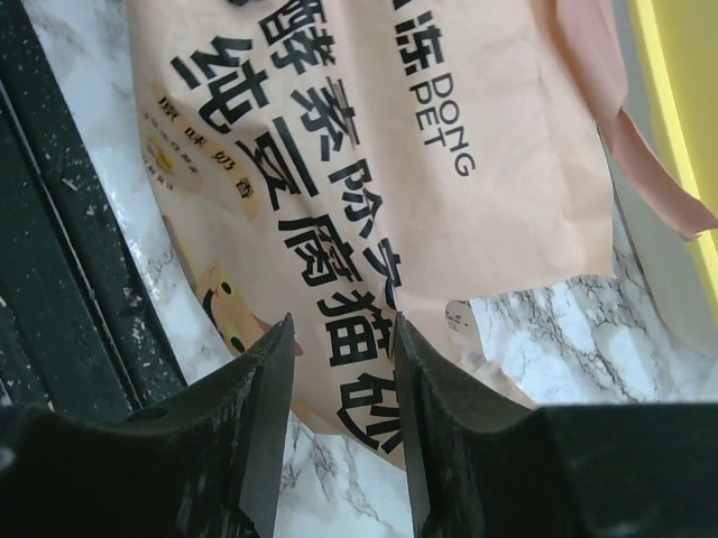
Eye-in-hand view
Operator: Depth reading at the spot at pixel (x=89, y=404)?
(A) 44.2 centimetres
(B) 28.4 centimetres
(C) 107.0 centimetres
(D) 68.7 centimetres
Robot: B
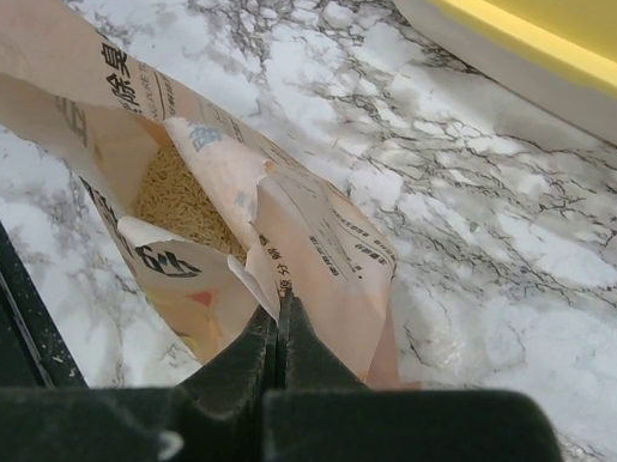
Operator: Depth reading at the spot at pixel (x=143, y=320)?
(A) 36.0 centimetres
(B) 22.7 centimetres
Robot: A
